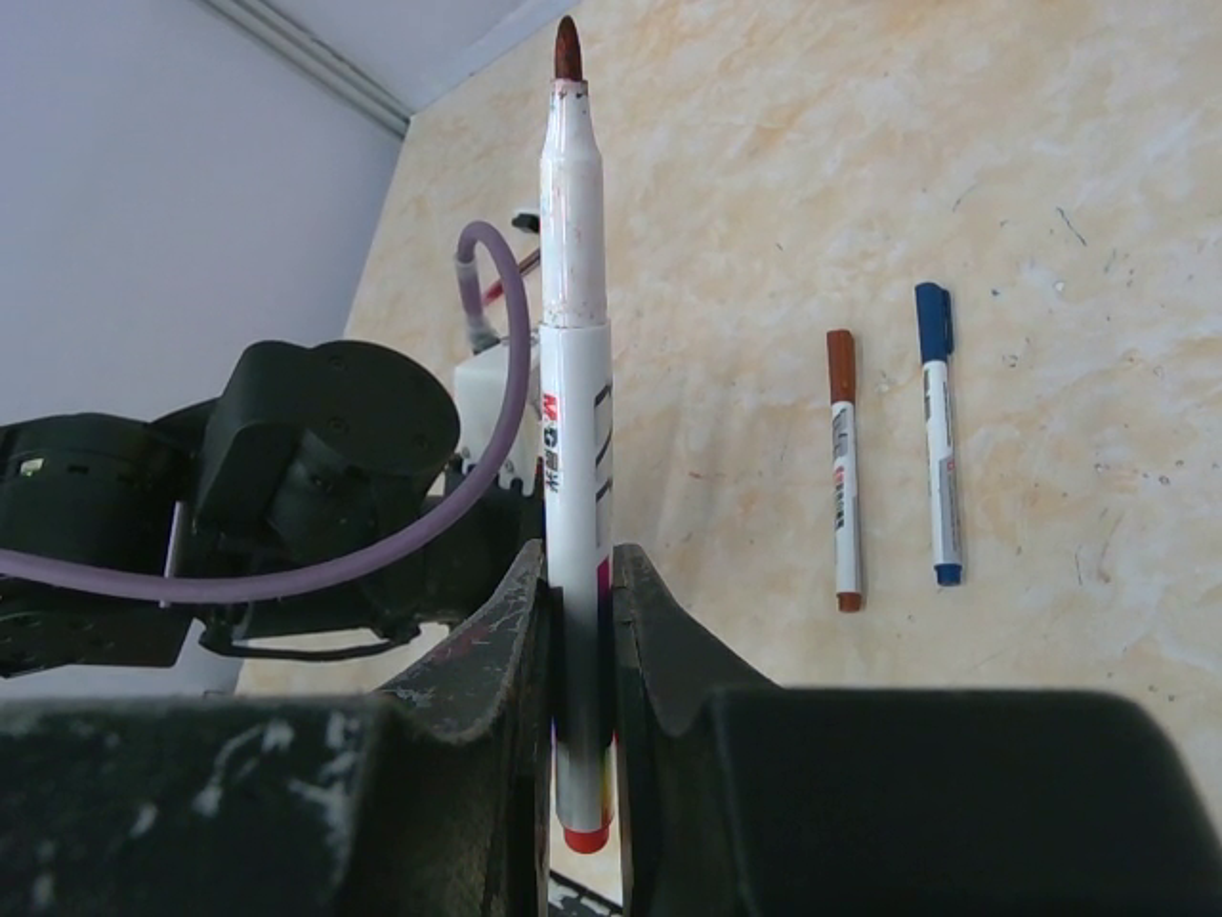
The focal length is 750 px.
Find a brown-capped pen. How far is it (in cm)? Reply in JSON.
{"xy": [842, 352], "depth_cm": 36.6}
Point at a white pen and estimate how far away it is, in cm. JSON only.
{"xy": [575, 333], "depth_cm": 9.9}
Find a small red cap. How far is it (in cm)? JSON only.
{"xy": [583, 841], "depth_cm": 13.0}
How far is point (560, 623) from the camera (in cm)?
11.7
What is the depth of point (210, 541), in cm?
25.1
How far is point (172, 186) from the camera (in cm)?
78.6
